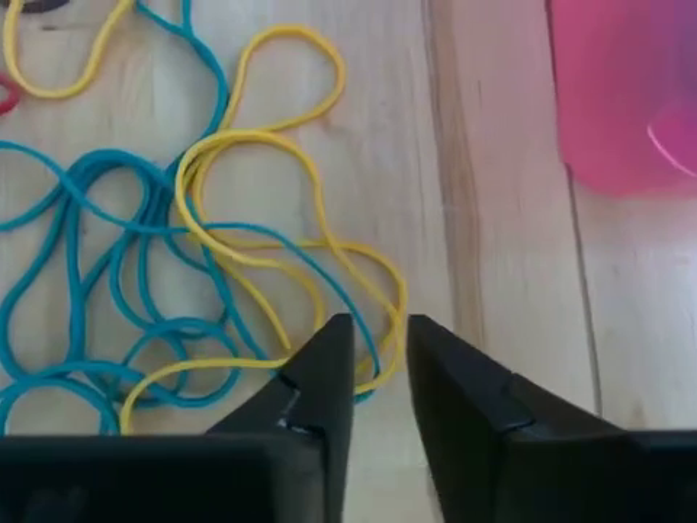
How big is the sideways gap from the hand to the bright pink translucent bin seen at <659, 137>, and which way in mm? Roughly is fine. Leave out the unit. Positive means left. -62
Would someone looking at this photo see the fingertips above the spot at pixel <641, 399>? yes
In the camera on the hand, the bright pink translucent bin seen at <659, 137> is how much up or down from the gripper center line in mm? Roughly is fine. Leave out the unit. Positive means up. 44
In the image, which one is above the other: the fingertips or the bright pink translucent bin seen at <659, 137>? the bright pink translucent bin seen at <659, 137>
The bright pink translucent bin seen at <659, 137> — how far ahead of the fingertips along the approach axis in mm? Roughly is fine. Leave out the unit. 16
